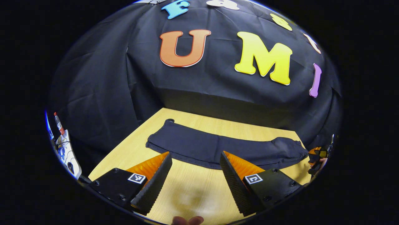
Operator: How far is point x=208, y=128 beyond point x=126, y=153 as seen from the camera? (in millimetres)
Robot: 240mm
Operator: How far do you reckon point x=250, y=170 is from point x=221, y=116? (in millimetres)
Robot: 569mm
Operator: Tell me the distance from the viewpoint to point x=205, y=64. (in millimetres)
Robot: 488mm
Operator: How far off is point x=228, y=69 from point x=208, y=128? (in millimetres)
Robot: 389mm
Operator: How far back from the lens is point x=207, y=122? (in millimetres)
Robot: 616mm
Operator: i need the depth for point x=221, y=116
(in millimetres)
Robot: 642mm
